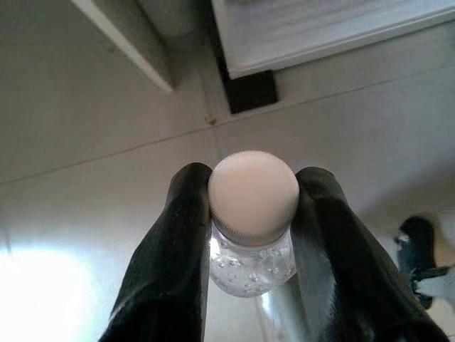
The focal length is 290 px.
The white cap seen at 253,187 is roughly 2.6 centimeters across.
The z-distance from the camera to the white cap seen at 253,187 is 8.7 centimeters.
